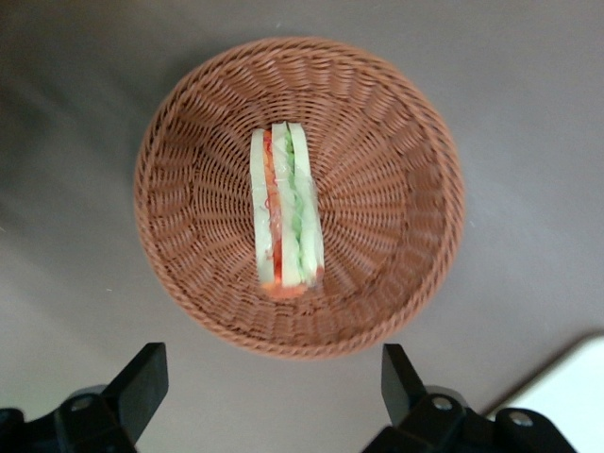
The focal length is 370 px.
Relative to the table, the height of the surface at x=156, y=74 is 0 mm.
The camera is 365 mm above the table.
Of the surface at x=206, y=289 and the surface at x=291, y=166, the surface at x=206, y=289 is lower.
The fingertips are 227 mm off the table.
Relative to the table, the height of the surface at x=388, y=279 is 22 mm.
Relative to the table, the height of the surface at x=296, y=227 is 99 mm.
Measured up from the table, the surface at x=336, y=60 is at 48 mm.
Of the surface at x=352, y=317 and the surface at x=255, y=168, the surface at x=352, y=317 is lower.
